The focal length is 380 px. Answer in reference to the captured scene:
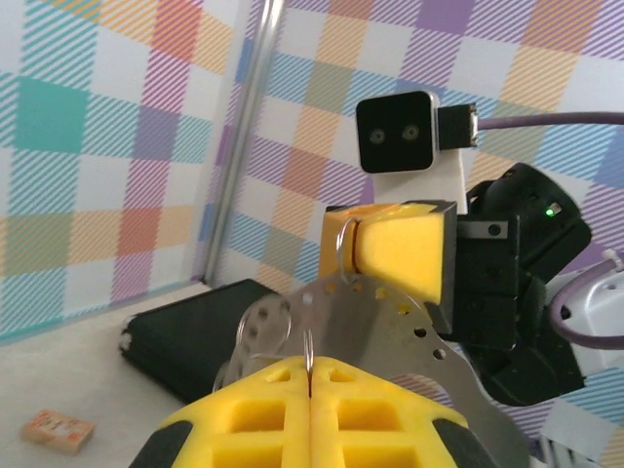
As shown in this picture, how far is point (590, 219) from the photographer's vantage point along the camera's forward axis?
601 millimetres

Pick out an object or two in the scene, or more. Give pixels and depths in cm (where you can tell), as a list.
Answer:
- small tan block (58, 429): 39.1 cm
- keyring (339, 255)

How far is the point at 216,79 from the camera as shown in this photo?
0.743 metres

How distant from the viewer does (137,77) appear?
590mm

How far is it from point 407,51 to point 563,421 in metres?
0.700

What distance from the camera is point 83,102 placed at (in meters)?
0.530

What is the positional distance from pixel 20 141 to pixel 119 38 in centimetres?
19.9

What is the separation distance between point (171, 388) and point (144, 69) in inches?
18.74

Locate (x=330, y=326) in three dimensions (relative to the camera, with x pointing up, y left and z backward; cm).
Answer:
(-3.1, -0.8, -13.1)

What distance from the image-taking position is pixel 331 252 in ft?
0.477

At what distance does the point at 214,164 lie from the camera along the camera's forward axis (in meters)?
0.830

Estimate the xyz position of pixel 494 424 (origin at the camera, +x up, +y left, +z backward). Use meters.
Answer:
(-0.054, -0.054, -0.108)

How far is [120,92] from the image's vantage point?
1.882ft

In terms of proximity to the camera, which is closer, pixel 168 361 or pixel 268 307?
pixel 268 307

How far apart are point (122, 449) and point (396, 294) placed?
0.416 meters

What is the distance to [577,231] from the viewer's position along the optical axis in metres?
0.244

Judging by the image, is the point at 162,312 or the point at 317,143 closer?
the point at 162,312

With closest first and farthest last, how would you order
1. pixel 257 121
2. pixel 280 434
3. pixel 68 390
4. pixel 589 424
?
1. pixel 280 434
2. pixel 68 390
3. pixel 589 424
4. pixel 257 121
